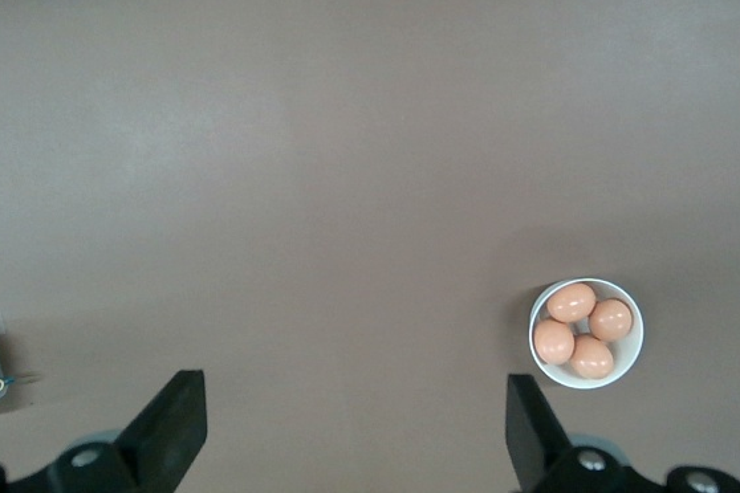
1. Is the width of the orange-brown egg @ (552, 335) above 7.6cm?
no
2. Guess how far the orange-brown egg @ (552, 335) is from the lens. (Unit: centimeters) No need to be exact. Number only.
53
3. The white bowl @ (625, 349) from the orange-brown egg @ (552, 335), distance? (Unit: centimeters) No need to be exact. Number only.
8
